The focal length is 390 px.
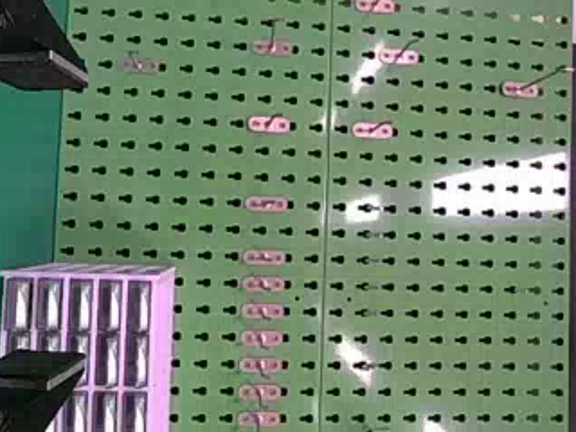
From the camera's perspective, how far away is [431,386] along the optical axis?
758 mm

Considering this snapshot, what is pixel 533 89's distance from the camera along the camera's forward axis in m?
0.802

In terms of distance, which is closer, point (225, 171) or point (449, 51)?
point (225, 171)

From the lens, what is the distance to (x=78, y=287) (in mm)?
537

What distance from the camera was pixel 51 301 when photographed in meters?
0.525

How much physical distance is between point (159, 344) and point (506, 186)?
2.340 feet

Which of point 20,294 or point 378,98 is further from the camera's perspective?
point 378,98

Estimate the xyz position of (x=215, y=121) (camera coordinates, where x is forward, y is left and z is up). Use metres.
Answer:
(0.748, 0.142, 0.183)

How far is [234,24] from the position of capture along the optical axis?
734 mm

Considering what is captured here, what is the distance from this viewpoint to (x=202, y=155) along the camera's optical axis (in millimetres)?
719

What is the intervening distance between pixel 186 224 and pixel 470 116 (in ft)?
1.944

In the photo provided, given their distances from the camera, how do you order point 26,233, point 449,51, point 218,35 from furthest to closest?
point 449,51
point 218,35
point 26,233

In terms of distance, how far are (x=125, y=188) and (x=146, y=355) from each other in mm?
311

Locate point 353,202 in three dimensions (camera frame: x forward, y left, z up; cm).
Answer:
(75.1, -12.5, 2.6)

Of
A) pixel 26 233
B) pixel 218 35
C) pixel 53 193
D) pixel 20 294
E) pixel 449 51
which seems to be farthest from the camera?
pixel 449 51

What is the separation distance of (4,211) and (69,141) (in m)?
0.206

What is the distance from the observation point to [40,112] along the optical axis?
620 millimetres

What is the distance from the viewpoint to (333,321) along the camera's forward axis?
73.9 cm

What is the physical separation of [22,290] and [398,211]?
0.642 m

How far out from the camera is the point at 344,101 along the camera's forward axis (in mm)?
762

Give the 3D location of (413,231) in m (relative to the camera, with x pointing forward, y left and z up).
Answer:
(0.763, -0.241, -0.030)

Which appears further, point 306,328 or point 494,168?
point 494,168

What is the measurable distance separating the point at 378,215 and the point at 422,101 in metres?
0.239
